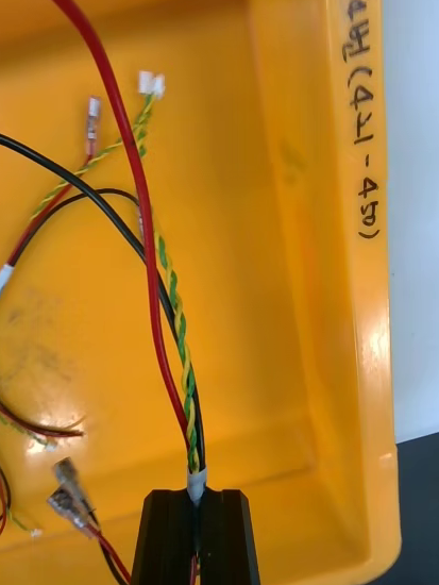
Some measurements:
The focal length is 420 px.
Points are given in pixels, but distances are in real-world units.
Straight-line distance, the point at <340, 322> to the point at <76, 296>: 12.2 cm.
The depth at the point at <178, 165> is 18.5 cm.
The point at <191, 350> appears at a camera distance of 22.4 cm.
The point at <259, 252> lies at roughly 20.9 cm from the camera.
